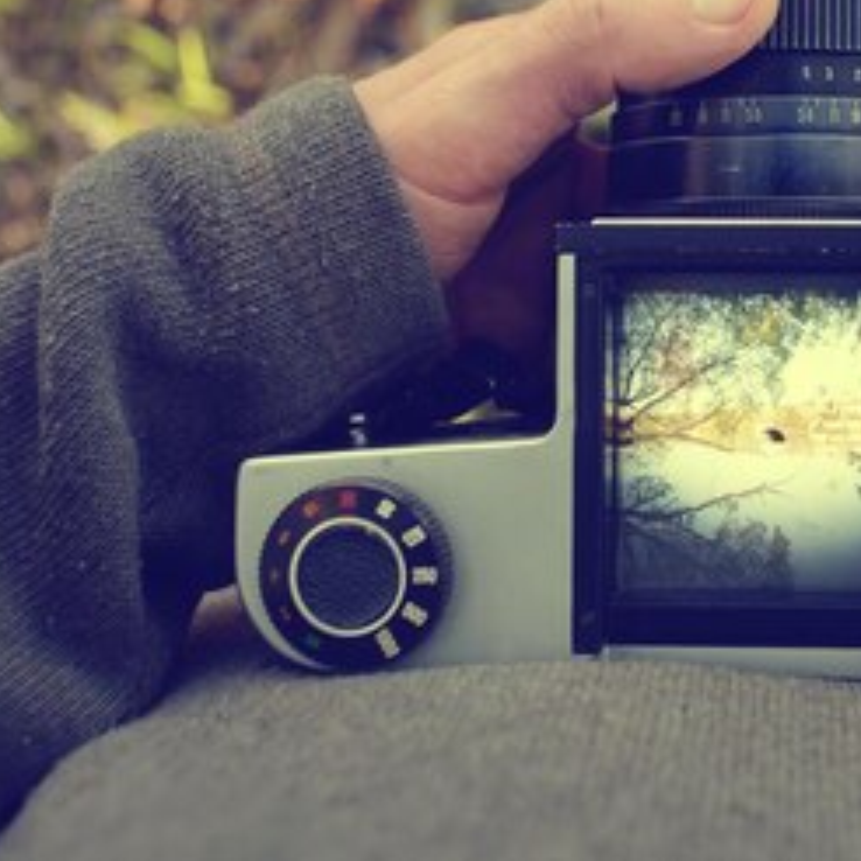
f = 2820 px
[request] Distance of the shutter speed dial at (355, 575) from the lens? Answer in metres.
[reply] 0.48 m
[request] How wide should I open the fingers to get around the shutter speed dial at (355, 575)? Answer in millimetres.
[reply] 32 mm
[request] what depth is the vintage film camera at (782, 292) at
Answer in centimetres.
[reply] 48 cm
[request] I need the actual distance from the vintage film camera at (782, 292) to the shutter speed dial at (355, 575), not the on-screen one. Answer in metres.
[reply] 0.09 m
